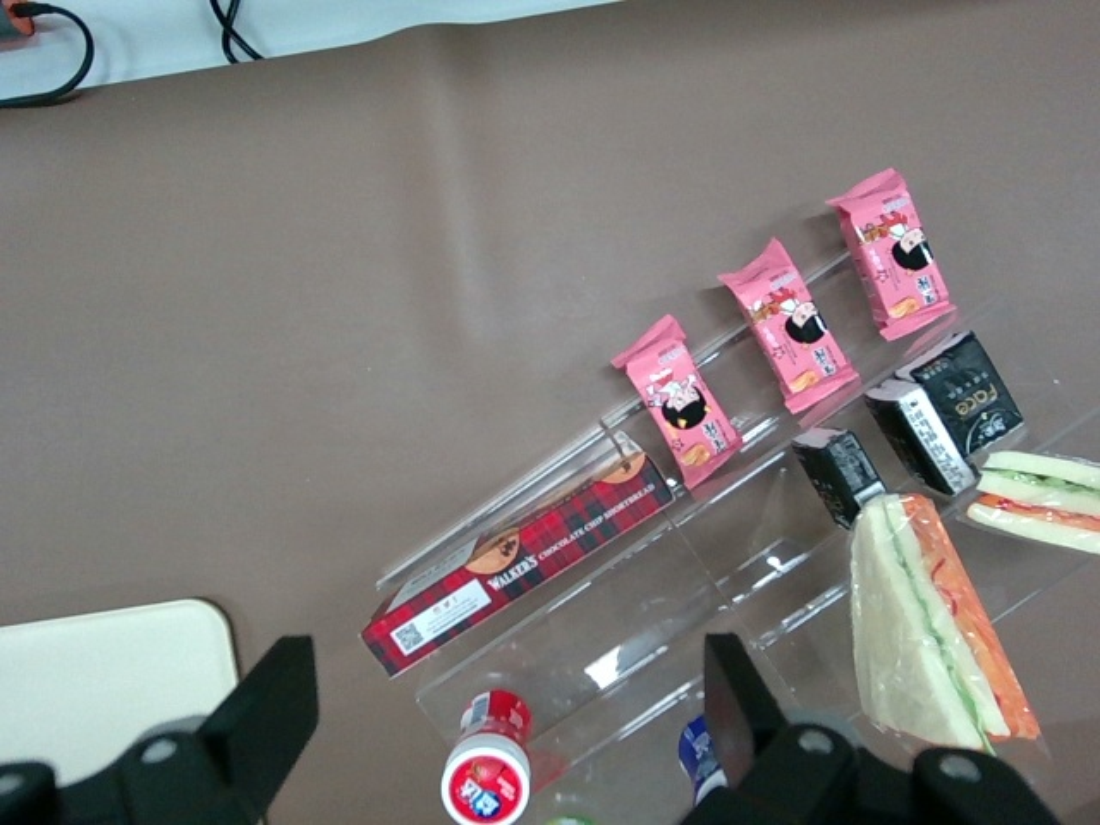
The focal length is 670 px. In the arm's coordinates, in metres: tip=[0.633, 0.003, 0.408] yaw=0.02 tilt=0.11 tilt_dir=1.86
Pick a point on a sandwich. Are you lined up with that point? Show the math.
Sandwich: pixel (1042, 495)
Going straight down, the gripper lands at: (564, 464)
Error right in the picture ≈ 0.287 m
Error up in the picture ≈ -0.008 m
Picture right, in the arm's axes = (cos(yaw), sin(yaw)) = (cos(0.02), sin(0.02)) = (1.000, 0.020)
Picture up, in the arm's axes = (-sin(yaw), cos(yaw)) = (-0.020, 1.000)
Move = error right × picture right + error up × picture up = 0.287 × (1.000, 0.020) + (-0.008) × (-0.020, 1.000) = (0.287, -0.002) m
New position = tip + move = (0.633, 0.003) + (0.287, -0.002) = (0.920, 0.001) m
Distance to move = √(0.287² + (-0.002)²) = 0.287 m
Lined up (within 0.02 m)? 0.287 ≥ 0.02, so no
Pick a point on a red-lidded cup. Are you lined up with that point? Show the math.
Red-lidded cup: pixel (490, 777)
Going straight down, the gripper lands at: (564, 464)
Error right in the picture ≈ -0.045 m
Error up in the picture ≈ -0.176 m
Picture right, in the arm's axes = (cos(yaw), sin(yaw)) = (cos(0.02), sin(0.02)) = (1.000, 0.020)
Picture up, in the arm's axes = (-sin(yaw), cos(yaw)) = (-0.020, 1.000)
Move = error right × picture right + error up × picture up = -0.045 × (1.000, 0.020) + (-0.176) × (-0.020, 1.000) = (-0.041, -0.177) m
New position = tip + move = (0.633, 0.003) + (-0.041, -0.177) = (0.592, -0.174) m
Distance to move = √((-0.041)² + (-0.177)²) = 0.182 m
Lined up (within 0.02 m)? 0.182 ≥ 0.02, so no
